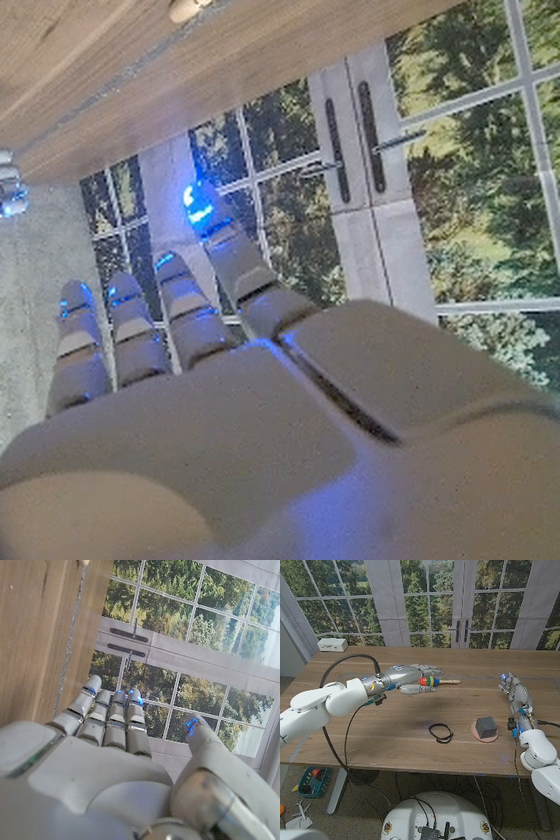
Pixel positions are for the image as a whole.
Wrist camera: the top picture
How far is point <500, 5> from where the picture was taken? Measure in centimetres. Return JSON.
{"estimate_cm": 53.0}
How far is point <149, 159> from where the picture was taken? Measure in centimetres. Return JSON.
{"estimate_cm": 84.8}
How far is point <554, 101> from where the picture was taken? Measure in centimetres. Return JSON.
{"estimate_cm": 52.1}
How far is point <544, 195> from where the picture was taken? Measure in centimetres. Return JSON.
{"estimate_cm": 53.8}
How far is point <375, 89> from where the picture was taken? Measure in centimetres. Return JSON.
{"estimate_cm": 60.2}
